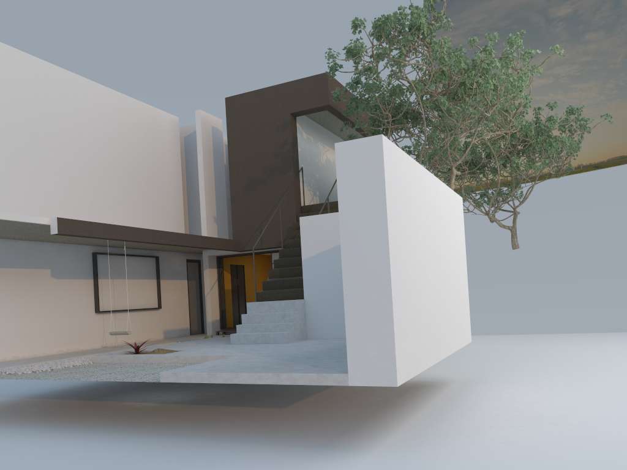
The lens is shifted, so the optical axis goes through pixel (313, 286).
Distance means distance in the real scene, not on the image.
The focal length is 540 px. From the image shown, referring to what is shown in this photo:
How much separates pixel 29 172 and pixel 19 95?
143 cm

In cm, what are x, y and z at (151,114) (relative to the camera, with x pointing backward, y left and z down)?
(-1342, 402, -427)

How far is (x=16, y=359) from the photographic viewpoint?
384 inches

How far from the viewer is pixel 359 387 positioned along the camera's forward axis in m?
8.86

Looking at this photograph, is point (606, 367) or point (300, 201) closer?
point (606, 367)

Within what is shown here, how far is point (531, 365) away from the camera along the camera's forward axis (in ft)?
33.2

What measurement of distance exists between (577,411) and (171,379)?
4716 mm

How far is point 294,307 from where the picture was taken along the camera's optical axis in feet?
32.2

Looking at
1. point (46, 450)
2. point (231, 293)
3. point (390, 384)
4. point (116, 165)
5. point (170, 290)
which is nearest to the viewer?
point (390, 384)

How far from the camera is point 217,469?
16.1 feet

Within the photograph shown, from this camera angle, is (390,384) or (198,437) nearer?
(390,384)

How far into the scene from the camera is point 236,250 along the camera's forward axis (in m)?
12.9

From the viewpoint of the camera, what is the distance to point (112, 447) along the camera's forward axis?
19.5 feet

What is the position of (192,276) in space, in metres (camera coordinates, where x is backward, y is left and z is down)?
(-14.57, 3.26, -0.25)

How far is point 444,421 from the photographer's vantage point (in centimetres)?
622

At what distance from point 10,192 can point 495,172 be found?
13226 mm

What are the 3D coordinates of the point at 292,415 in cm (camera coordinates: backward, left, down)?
(-702, 27, 168)

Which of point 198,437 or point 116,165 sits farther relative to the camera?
point 116,165

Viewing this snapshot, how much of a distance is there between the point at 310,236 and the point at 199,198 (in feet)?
20.1

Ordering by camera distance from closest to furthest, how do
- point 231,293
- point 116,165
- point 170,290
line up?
point 116,165 < point 170,290 < point 231,293

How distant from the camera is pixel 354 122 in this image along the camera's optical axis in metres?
11.9

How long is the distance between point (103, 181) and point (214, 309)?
4.08 meters

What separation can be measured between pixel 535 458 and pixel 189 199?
12292mm
